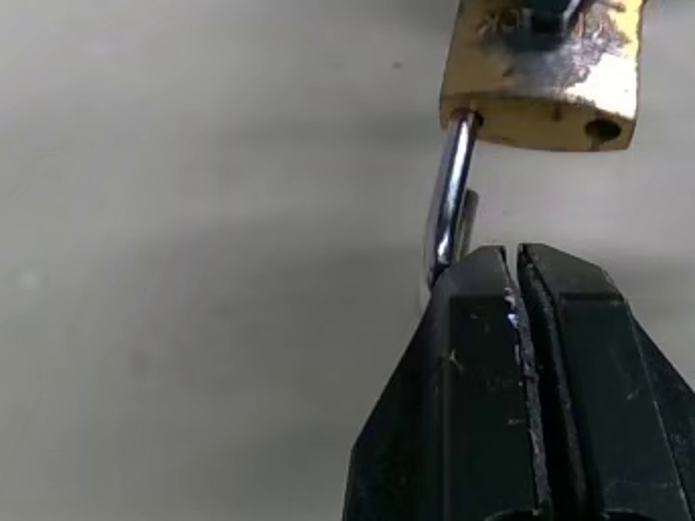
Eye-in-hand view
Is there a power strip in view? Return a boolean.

false

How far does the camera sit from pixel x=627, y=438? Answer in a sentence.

Measured from the camera, pixel x=627, y=438 is 6.3 cm away.

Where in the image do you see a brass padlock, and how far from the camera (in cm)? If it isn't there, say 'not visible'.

x=542, y=86, 9.5 cm

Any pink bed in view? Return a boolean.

false

